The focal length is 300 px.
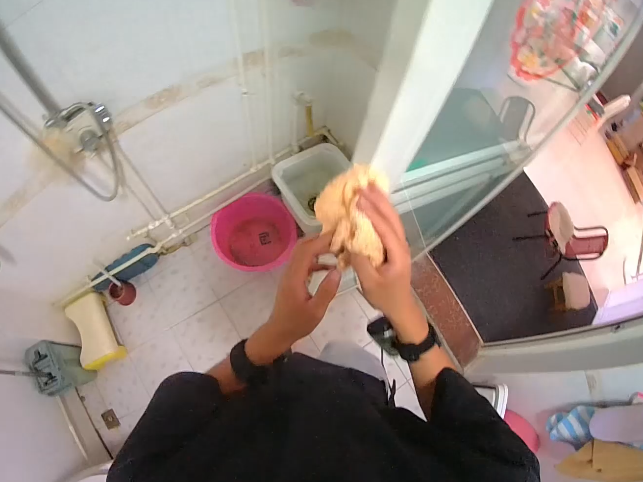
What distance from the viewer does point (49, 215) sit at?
715mm

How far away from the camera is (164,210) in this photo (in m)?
1.164

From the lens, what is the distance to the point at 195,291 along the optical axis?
1466mm

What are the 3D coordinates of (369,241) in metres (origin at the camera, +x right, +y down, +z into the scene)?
(0.051, 0.000, 0.316)

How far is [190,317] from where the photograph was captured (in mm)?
1421

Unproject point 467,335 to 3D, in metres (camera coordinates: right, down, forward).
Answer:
(0.887, 0.529, 1.578)

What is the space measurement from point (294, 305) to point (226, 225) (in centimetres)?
137.0

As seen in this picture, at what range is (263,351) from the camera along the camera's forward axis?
0.342 m

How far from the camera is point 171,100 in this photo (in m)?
0.774

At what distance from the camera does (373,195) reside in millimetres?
332

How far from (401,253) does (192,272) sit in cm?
143.8

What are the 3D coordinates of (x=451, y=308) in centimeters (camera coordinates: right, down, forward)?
(75.7, 36.9, 158.9)

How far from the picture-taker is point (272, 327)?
346 mm

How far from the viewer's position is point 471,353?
158.3 cm

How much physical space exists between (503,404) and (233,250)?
1.546 m

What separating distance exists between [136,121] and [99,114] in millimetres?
165
